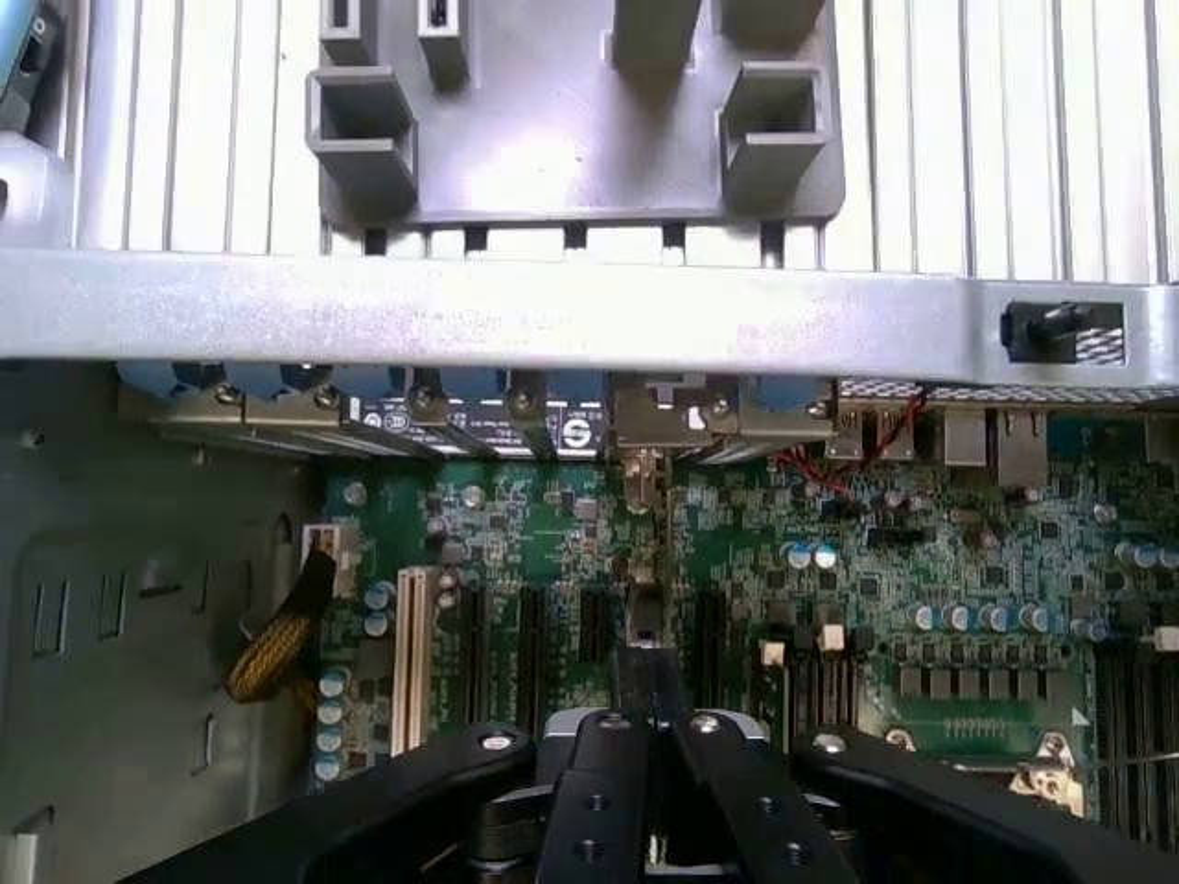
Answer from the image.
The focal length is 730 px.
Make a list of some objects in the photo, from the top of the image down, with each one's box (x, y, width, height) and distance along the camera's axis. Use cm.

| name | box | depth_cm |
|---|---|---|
| gray plastic bracket | [418, 0, 52, 90] | 26.5 |
| gray plastic bracket | [718, 63, 113, 151] | 26.9 |
| gray plastic bracket | [306, 66, 112, 151] | 26.4 |
| blue plastic object | [116, 361, 109, 37] | 13.7 |
| blue plastic object | [225, 363, 107, 37] | 13.7 |
| blue plastic object | [330, 365, 75, 35] | 13.8 |
| blue plastic object | [440, 368, 63, 33] | 13.7 |
| blue plastic object | [545, 370, 61, 37] | 14.0 |
| blue plastic object | [755, 376, 68, 37] | 14.1 |
| red wire | [774, 387, 154, 110] | 24.5 |
| green circuit board | [322, 420, 857, 355] | 25.7 |

